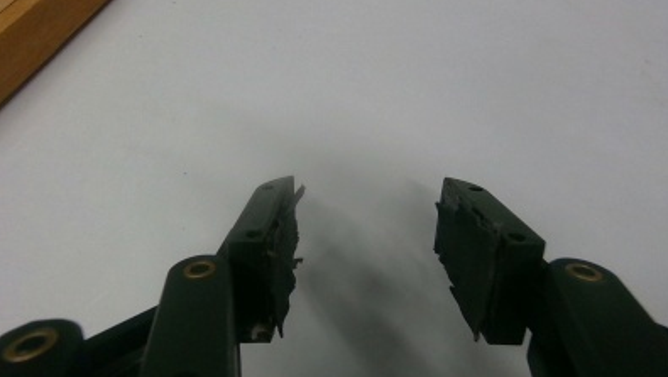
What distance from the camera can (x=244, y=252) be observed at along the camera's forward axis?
68 mm

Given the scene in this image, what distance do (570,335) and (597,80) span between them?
0.488 feet

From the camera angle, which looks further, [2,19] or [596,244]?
[2,19]

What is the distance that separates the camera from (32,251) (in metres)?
0.12

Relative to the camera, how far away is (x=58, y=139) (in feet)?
0.46

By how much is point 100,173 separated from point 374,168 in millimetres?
100

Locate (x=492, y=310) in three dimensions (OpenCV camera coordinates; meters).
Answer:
(0.031, 0.023, 0.071)

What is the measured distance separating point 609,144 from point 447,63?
72 mm

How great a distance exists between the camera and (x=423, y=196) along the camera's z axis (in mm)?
129

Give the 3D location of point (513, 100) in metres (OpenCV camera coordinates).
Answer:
(0.074, -0.037, 0.153)

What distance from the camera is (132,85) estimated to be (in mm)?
155

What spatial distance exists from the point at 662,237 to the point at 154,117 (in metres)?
0.19

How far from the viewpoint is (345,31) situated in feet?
0.57

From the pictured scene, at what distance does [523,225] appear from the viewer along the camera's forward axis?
0.07 metres

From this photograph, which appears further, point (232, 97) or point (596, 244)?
point (232, 97)

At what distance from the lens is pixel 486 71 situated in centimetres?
16.1

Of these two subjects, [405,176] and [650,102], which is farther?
[650,102]
